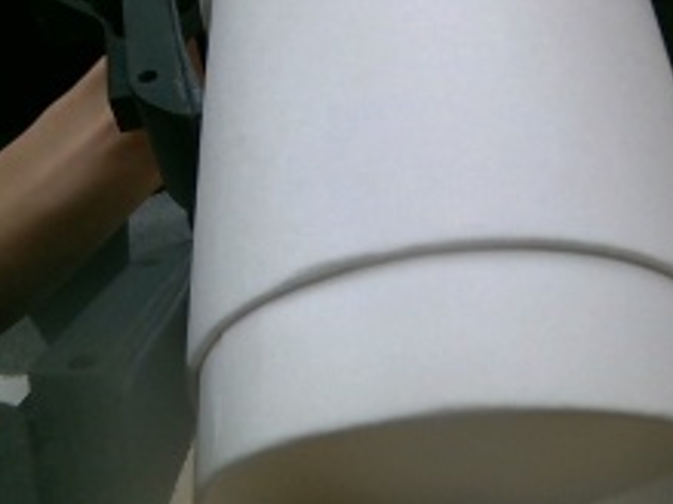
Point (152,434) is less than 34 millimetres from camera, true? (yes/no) No
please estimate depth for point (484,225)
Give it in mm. About 53 millimetres
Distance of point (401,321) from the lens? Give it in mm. About 52 millimetres
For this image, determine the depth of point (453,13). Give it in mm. About 63 millimetres
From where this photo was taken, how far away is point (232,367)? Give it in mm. About 60 millimetres
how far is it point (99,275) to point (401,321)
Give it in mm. About 411 millimetres
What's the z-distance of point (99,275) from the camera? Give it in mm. About 433 millimetres
